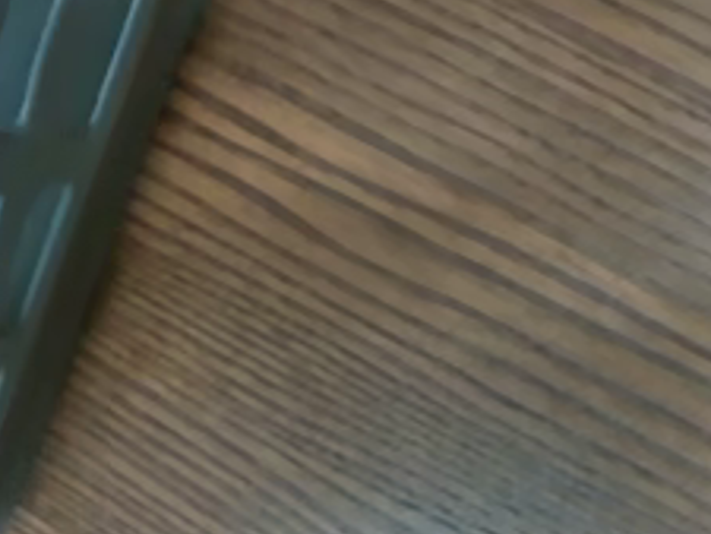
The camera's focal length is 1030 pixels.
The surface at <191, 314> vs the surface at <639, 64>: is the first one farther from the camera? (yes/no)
yes
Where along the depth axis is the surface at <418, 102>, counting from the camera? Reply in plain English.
Estimated at 0.216m.
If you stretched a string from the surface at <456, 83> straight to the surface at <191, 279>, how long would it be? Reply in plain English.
0.074m or so.
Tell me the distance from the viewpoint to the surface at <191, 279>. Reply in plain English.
That's 0.236m.
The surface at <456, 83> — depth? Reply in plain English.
About 0.213m from the camera.
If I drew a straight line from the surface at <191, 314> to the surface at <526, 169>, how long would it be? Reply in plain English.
Straight line: 0.082m.
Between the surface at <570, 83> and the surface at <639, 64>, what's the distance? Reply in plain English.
0.014m or so.
